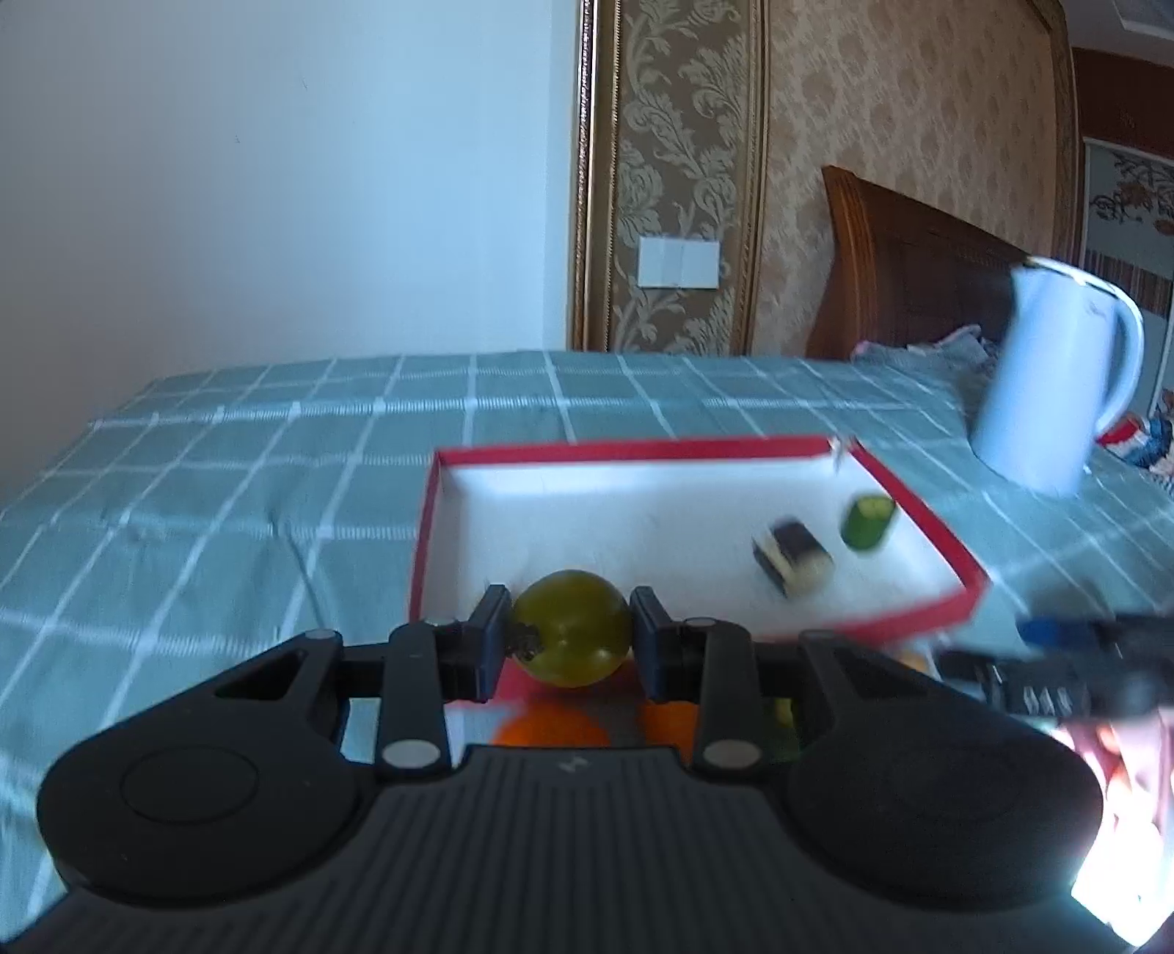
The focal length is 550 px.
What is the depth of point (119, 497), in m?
0.334
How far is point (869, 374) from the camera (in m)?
0.708
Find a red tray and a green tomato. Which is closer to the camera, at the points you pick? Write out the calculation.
Red tray: at (910, 514), depth ~ 32.5 cm
Green tomato: at (573, 628), depth ~ 13.5 cm
Compare the depths: 13.5 < 32.5
Answer: green tomato
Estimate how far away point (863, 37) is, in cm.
90.1
